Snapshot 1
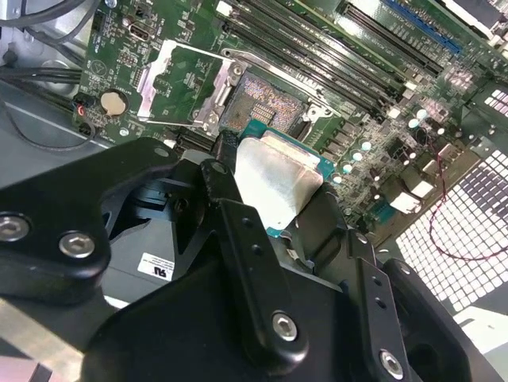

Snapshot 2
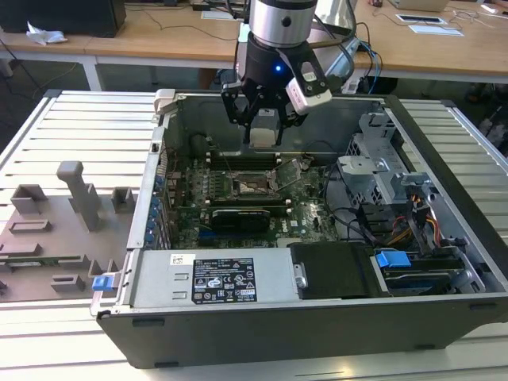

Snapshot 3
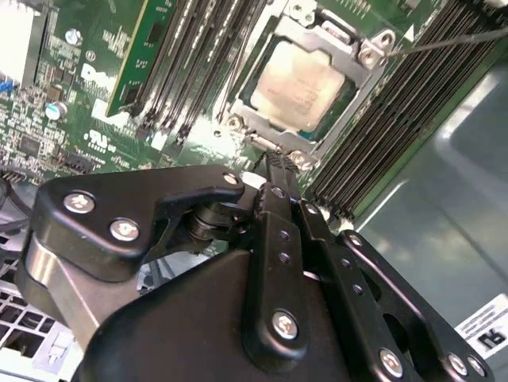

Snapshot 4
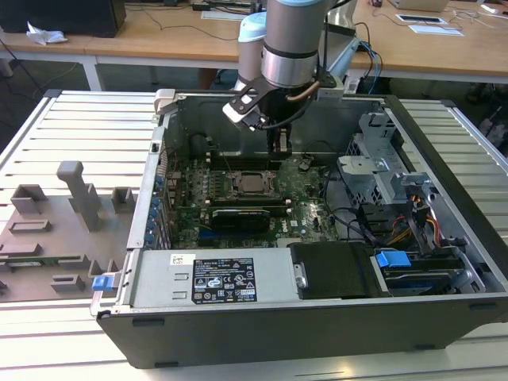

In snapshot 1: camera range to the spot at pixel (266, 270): 0.07 metres
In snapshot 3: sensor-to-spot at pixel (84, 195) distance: 0.07 metres
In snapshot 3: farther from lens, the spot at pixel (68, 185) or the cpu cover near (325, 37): the cpu cover near (325, 37)
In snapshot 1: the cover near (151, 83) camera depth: 0.21 metres
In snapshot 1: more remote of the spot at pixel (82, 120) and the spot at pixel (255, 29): the spot at pixel (82, 120)
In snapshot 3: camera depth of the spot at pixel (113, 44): 0.17 metres
